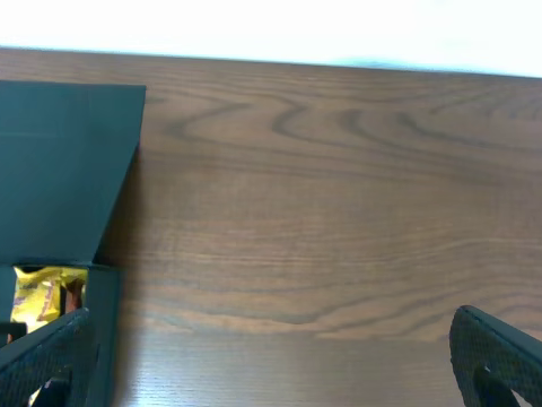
**Distance between the spot at pixel (x=41, y=48) and the spot at pixel (x=0, y=204) please
(Unit: inches) A rough figure will do. Answer in a sentence.**
In the real scene, the spot at pixel (x=41, y=48) and the spot at pixel (x=0, y=204) are separated by 10 inches, point to point.

**Locate the box lid and estimate the distance from the camera (inches).**
(x=59, y=158), 17 inches

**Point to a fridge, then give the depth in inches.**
I'd need a view that shows the fridge, and this one doesn't.

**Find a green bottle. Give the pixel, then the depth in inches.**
I can't tell, because I don't see any green bottle.

